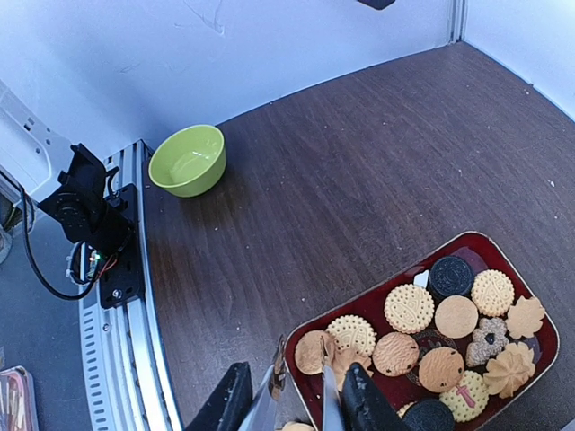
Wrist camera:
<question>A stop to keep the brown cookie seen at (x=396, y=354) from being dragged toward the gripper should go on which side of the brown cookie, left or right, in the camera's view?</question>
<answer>left</answer>
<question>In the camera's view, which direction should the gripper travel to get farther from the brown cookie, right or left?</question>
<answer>left</answer>
